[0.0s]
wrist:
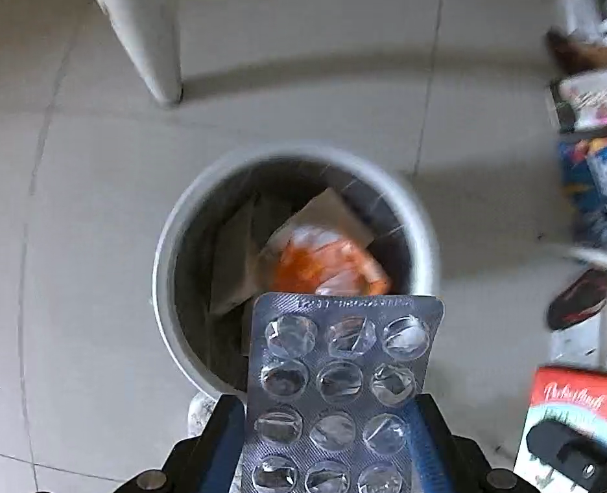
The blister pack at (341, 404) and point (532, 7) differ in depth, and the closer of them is the blister pack at (341, 404).
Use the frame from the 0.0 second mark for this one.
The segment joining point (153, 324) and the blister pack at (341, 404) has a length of fifty centimetres.
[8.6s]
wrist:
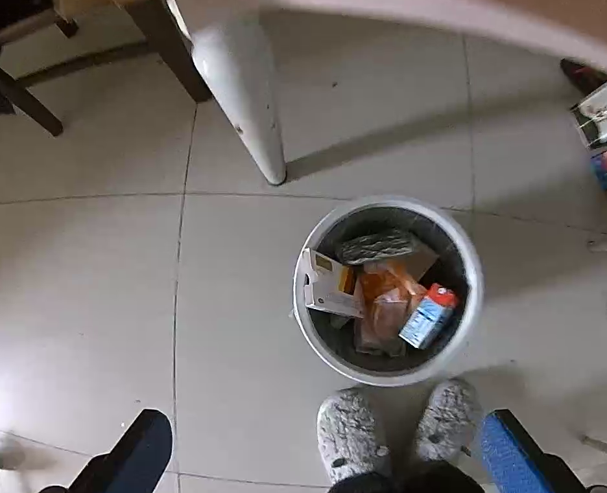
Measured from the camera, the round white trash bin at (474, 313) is forty-nine centimetres away.
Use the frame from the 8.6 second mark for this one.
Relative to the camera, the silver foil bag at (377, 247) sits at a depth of fifty-six centimetres.
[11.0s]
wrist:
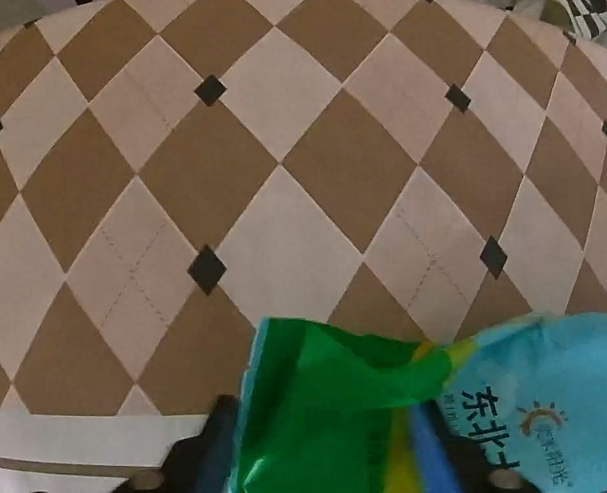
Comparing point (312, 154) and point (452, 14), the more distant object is point (452, 14).
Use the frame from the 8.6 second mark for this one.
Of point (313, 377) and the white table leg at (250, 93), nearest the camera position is the white table leg at (250, 93).
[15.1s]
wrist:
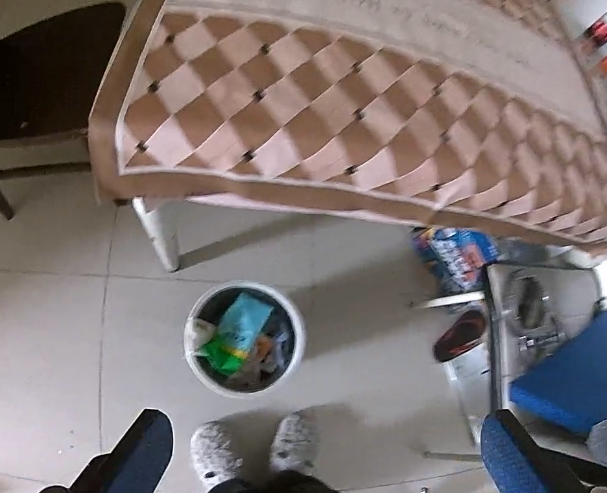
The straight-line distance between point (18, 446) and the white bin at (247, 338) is seventy-seven centimetres.
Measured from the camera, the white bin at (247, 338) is seventy-nine centimetres away.
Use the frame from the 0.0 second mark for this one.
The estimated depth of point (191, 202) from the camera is thirty centimetres.
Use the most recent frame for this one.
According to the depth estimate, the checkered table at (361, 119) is forty-five centimetres from the camera.
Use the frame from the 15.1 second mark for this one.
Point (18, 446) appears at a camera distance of seventy-nine centimetres.
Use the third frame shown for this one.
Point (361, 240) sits fifteen centimetres from the camera.
